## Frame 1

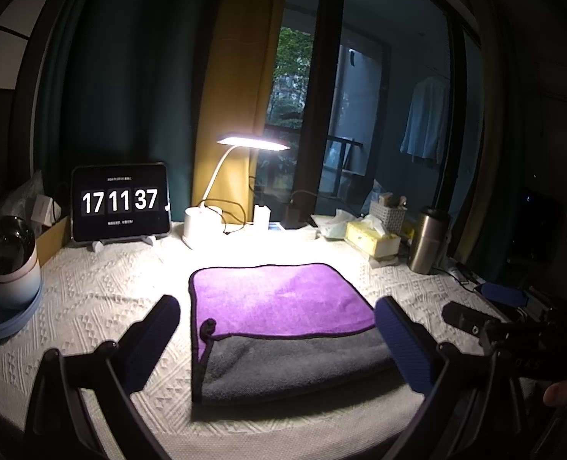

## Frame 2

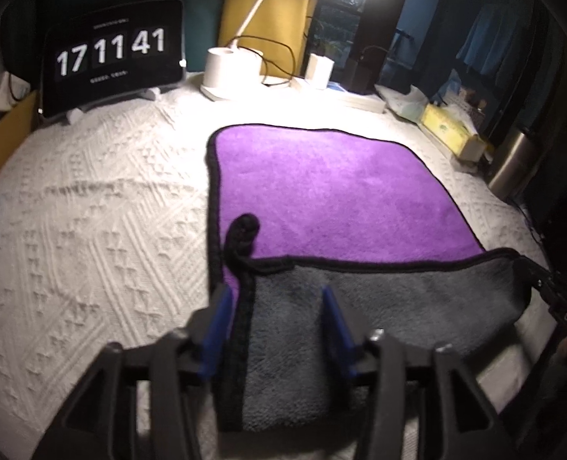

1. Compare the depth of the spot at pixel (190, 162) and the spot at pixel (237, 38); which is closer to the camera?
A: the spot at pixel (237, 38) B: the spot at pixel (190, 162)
B
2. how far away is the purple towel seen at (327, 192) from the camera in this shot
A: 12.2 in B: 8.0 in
B
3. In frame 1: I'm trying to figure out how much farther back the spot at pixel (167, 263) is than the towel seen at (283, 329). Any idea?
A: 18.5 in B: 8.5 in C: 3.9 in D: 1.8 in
C
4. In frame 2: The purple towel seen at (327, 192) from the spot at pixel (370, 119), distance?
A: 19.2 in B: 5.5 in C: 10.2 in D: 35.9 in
C
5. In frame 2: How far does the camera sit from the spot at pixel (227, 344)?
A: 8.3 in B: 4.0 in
B
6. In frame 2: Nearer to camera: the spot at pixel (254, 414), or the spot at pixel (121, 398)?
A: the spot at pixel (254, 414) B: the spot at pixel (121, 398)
B
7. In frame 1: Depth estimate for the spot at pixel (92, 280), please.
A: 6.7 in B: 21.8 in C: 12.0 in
C
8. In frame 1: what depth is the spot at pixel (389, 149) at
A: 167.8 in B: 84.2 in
B
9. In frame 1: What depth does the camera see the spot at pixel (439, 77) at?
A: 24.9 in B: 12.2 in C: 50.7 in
C
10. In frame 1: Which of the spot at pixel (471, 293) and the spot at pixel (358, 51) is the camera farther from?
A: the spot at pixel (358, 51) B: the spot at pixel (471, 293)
A
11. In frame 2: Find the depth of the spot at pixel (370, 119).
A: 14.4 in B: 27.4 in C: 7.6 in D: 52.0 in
A
